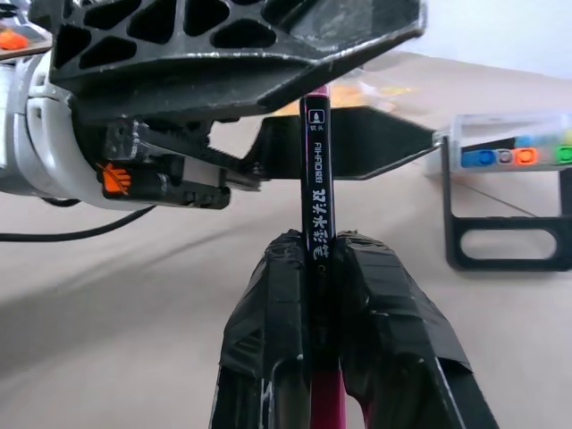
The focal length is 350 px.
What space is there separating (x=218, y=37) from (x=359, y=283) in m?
0.05

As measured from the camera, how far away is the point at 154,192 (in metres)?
0.11

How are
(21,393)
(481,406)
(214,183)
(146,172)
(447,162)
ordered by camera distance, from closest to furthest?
(481,406) → (146,172) → (214,183) → (21,393) → (447,162)

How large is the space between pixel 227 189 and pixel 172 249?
14.0 centimetres

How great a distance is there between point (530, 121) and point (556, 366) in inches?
5.70

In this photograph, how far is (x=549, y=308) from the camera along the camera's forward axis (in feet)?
0.65

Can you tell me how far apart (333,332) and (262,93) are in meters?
0.06

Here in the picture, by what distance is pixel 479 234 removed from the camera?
24.1cm

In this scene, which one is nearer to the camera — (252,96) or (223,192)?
(252,96)

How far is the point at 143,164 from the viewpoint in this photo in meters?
0.11

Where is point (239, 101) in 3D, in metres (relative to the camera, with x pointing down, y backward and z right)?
(-0.021, -0.066, -0.008)

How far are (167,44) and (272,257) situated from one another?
0.05 metres

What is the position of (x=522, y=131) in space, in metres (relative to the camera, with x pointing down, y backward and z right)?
(-0.052, -0.221, 0.152)

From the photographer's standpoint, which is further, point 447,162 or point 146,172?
point 447,162

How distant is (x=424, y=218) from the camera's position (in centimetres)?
27.4

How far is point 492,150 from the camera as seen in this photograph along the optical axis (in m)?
0.22

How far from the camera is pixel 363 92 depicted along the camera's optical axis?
43.3 cm

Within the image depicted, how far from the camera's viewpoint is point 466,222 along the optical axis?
0.23 meters

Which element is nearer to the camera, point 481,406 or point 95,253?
point 481,406

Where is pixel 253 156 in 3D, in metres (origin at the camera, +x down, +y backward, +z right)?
(-0.026, -0.158, -0.013)

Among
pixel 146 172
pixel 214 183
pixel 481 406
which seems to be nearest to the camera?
pixel 481 406

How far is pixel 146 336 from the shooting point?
21.0cm
